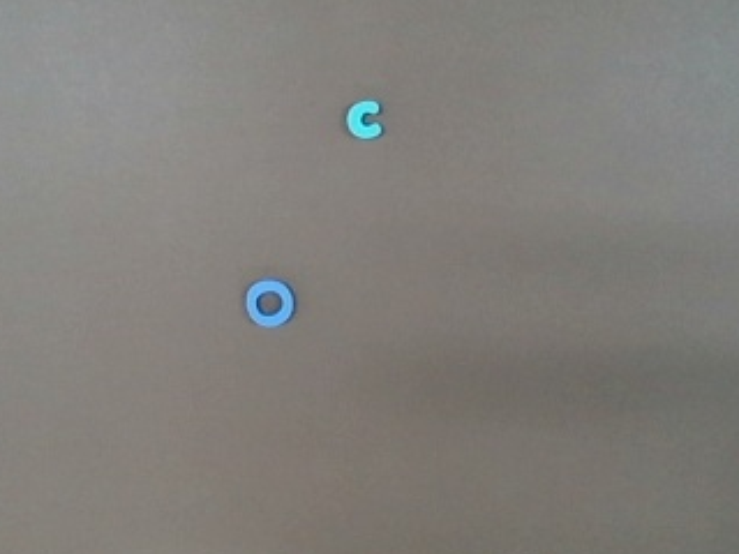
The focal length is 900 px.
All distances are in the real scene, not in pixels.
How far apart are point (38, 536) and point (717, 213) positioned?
1.747ft

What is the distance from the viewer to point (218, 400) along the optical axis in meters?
0.630

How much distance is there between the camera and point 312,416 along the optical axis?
0.636 meters

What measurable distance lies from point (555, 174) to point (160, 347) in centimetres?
29.8

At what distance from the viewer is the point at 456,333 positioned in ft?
2.078

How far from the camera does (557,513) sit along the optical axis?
65.9 cm

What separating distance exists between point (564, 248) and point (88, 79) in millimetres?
345

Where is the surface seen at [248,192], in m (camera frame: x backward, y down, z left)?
(-0.609, -0.058, 0.084)

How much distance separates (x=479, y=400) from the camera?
0.642m

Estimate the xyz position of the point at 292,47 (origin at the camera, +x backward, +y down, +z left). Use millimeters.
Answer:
(-596, -154, 53)

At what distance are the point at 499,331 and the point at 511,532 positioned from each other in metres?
0.148

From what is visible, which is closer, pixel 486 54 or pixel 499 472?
pixel 486 54

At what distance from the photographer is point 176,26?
589mm

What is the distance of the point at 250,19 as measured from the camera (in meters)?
0.592

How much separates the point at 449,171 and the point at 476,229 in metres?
0.044

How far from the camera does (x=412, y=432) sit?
2.108ft

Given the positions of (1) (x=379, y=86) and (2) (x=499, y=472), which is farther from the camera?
(2) (x=499, y=472)

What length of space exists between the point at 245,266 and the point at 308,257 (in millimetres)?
44

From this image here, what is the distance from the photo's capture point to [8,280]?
607mm

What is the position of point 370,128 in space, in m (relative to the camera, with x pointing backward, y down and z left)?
(-0.606, -0.101, 0.000)

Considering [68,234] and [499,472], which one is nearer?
[68,234]
